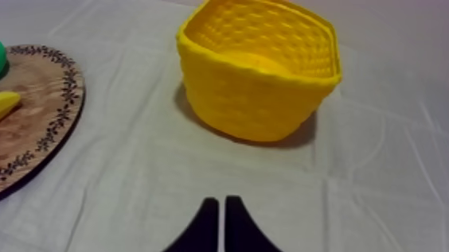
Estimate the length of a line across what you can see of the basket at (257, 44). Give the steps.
Physical span ≈ 17.2 cm
Edge pixels: (182, 70), (340, 70)
Span in the image = 340 − 182 = 158 px
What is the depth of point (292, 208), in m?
0.315
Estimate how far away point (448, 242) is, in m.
0.320
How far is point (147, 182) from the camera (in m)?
0.302
